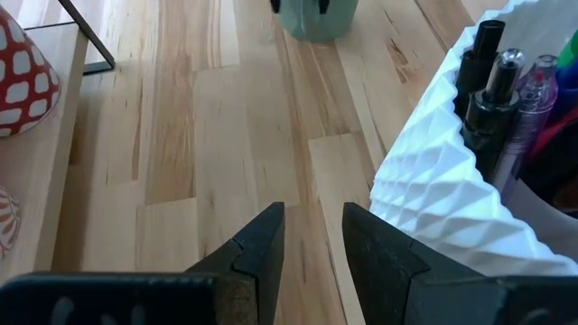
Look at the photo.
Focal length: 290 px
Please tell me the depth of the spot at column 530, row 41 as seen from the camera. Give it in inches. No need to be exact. roughly 5 in
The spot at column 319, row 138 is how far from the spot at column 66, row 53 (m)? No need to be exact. roughly 0.20 m
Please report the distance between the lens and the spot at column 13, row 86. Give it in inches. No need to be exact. roughly 7 in
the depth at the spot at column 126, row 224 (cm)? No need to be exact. roughly 21 cm
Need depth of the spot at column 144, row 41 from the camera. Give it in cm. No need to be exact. roughly 28 cm
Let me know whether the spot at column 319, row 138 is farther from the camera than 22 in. no
